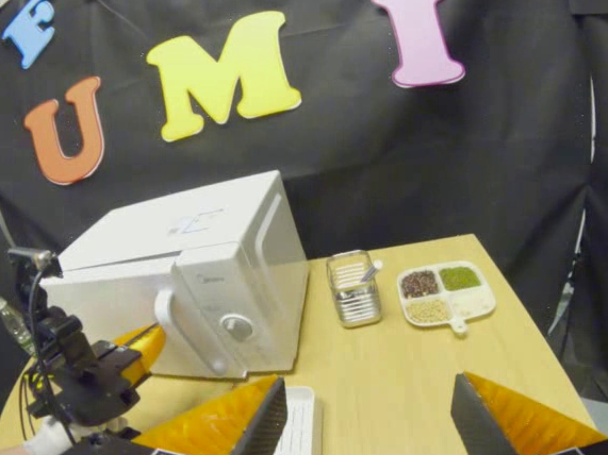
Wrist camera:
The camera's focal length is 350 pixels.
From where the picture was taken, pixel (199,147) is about 0.80 metres away.
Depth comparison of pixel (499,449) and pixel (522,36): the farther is pixel (522,36).
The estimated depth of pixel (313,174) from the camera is 0.80 metres.
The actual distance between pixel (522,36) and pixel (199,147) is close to 0.84 metres.
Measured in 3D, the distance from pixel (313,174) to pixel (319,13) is 0.45 metres.
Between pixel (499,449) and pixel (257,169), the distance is 0.80 metres.
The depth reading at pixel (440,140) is 0.72 metres.
